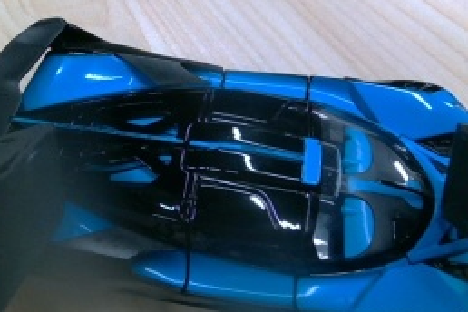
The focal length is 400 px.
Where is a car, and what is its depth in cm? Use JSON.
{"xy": [254, 180], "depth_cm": 8.8}
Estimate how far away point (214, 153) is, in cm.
9.1
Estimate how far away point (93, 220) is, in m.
0.093
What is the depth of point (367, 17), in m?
0.157
